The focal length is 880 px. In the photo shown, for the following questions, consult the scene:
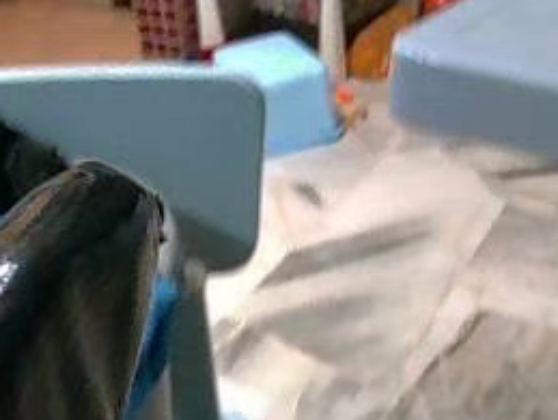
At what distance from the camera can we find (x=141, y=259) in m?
0.096

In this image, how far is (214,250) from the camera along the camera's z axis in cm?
79.1

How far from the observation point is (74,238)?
83 millimetres

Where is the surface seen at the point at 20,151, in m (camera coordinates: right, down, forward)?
(-0.207, -0.047, 0.733)

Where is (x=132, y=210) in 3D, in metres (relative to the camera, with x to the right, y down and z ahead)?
(-0.016, 0.000, 0.097)

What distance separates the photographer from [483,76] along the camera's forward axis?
0.433 meters

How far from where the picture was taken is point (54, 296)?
7.5 cm

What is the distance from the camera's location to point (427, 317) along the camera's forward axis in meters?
1.424

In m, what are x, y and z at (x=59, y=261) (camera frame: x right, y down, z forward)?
(-0.019, 0.004, 0.078)

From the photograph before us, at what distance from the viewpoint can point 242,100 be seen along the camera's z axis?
0.735m

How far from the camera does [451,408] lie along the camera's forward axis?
1.243 m

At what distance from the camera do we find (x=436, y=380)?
1299mm
